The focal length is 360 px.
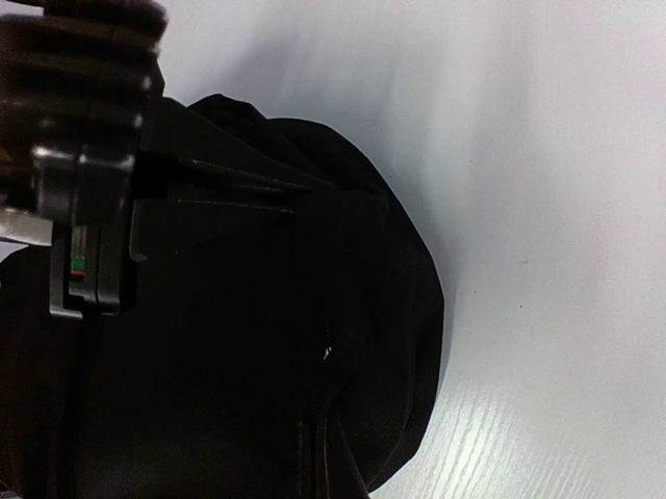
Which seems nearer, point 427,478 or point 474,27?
point 427,478

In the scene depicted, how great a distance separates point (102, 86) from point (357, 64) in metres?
0.245

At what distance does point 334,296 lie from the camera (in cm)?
12.6

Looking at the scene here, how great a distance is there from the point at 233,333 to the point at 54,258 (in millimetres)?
112

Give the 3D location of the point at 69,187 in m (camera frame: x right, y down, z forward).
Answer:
(-0.031, -0.008, 0.035)

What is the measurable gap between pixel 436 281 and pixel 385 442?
95 millimetres

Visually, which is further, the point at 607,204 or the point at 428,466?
the point at 428,466

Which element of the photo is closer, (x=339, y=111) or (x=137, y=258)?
(x=137, y=258)

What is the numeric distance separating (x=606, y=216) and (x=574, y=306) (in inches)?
2.09

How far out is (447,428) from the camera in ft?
0.599

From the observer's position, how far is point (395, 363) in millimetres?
138

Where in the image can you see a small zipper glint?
(328,353)

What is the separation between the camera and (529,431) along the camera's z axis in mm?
160

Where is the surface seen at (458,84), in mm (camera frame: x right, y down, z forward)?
(87, -108, 206)

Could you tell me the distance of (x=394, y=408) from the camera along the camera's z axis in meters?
0.134

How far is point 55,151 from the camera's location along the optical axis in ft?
0.108

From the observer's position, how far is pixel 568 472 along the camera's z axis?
144 millimetres

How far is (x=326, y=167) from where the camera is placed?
221 mm
